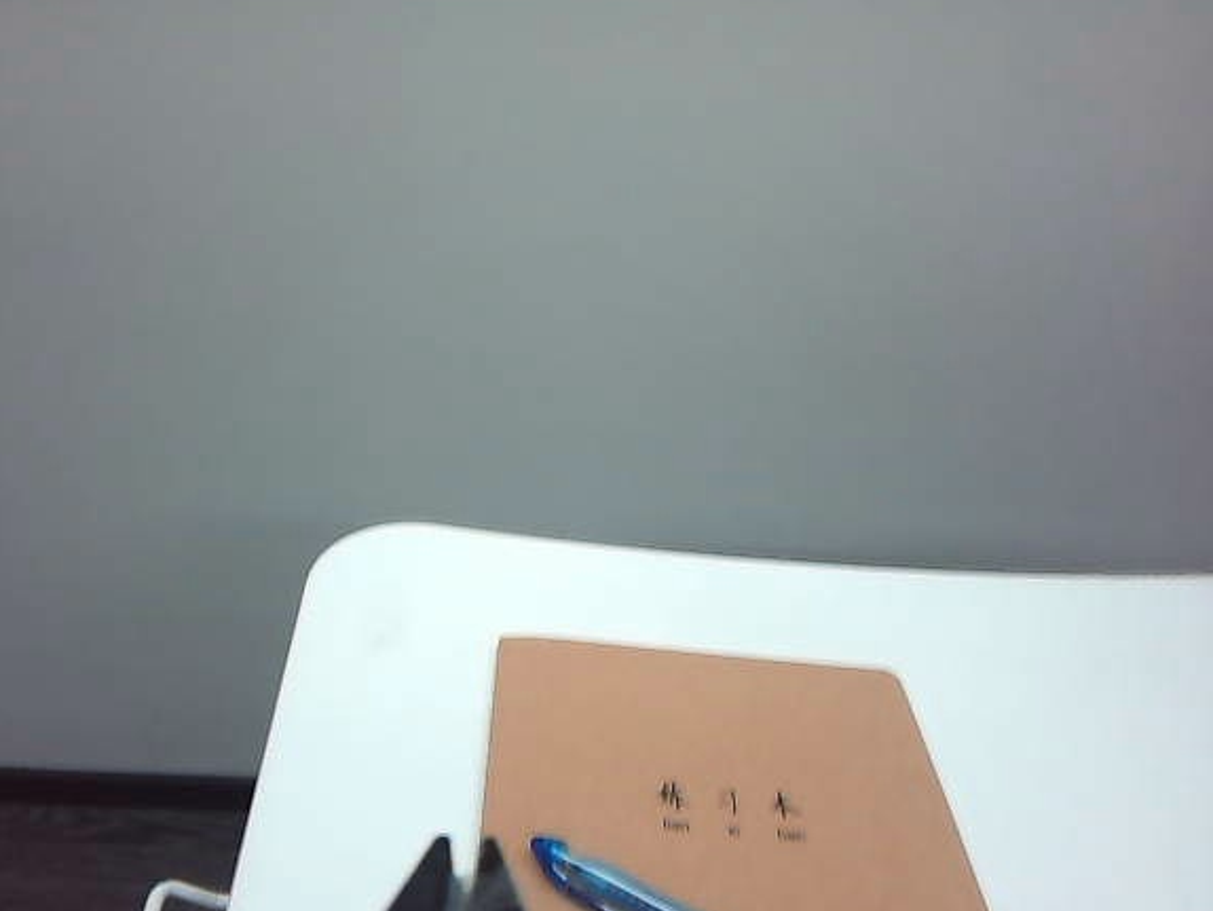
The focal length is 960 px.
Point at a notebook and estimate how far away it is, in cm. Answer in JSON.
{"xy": [770, 793], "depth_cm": 36.8}
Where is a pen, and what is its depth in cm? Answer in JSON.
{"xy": [637, 909], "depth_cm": 31.5}
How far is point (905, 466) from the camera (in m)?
0.881
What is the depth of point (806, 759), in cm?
38.4
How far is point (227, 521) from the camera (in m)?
0.903
